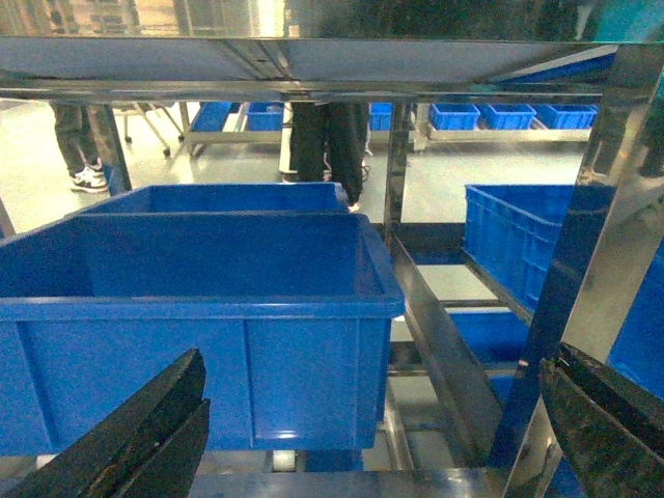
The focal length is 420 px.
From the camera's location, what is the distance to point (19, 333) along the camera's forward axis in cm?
35.0

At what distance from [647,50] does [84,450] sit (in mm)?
263

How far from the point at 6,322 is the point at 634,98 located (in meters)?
0.465

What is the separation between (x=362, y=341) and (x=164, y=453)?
0.290 metres

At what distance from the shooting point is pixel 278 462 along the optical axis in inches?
16.30

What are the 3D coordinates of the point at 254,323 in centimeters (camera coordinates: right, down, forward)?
(-7.4, 5.4, 35.7)

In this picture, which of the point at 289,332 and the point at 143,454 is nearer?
the point at 143,454

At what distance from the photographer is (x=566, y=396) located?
9.1cm

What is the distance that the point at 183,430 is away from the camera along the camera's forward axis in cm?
8.9

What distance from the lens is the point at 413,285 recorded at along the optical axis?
779 millimetres

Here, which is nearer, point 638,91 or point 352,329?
point 638,91

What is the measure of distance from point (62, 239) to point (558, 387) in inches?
27.53

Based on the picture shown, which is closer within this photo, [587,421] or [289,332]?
[587,421]

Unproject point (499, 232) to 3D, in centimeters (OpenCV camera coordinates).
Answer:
(30.9, -5.3, 82.4)

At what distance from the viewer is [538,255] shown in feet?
2.197

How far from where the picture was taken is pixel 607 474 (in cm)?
7.9

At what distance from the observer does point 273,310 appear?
1.125ft
